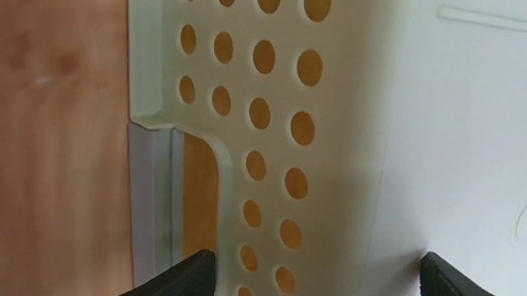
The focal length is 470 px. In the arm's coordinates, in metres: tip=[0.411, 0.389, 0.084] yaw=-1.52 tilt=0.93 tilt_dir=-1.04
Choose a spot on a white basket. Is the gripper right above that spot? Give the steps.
White basket: at (467, 70)
Where the gripper would land: (316, 260)
Offset right in the image ≈ 0.025 m
Offset up in the image ≈ 0.060 m
Image right, in the arm's axes = (cos(yaw), sin(yaw)) = (cos(-1.52), sin(-1.52)) = (0.051, -0.999)
Image up, in the arm's axes = (-sin(yaw), cos(yaw)) = (0.999, 0.051)
Move = offset right · image right + offset up · image up = 0.025 · (0.051, -0.999) + 0.060 · (0.999, 0.051) = (0.061, -0.022) m
Target = tip + move = (0.411, 0.389) + (0.061, -0.022) = (0.472, 0.367) m
Length of the move = √(0.061² + (-0.022)²) = 0.065 m
Lined up (within 0.02 m)? 0.065 ≥ 0.02, so no
